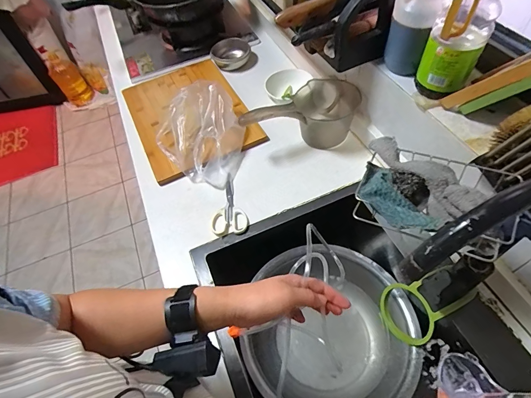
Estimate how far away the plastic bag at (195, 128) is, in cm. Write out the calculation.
Edges: (200, 80), (200, 183)
Actual size ≈ 24.3 cm
Size in the image = 183 − 80 = 103 px
Focal length ≈ 320 px
Distance from the camera = focal length × actual size ÷ size in the image = 320 × 24.3 ÷ 103 = 75.5 cm
